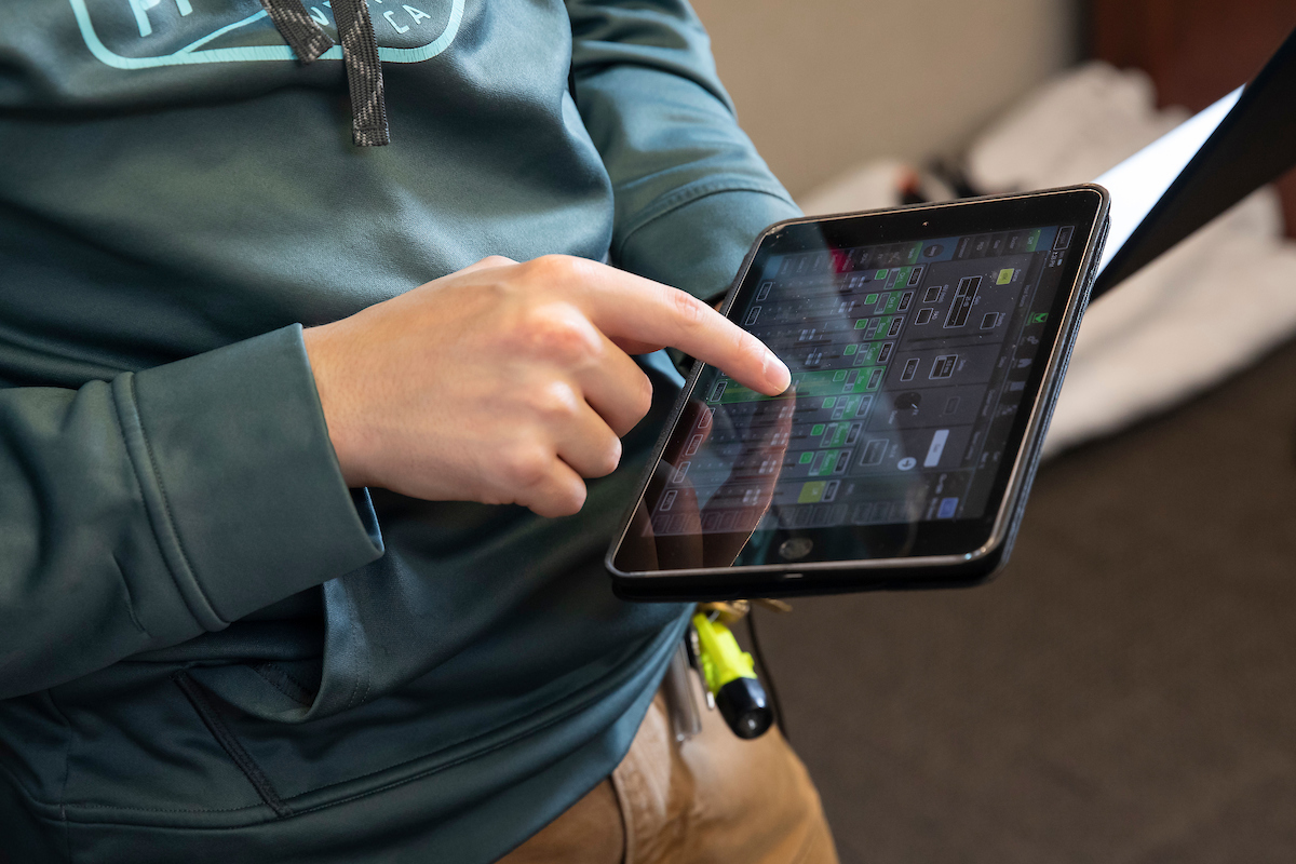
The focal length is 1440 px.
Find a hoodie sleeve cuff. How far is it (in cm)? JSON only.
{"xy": [244, 475], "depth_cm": 48.4}
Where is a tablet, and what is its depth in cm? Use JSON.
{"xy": [871, 403], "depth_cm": 53.0}
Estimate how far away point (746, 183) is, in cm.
65.8
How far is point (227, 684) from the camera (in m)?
0.549
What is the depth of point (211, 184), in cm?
52.4
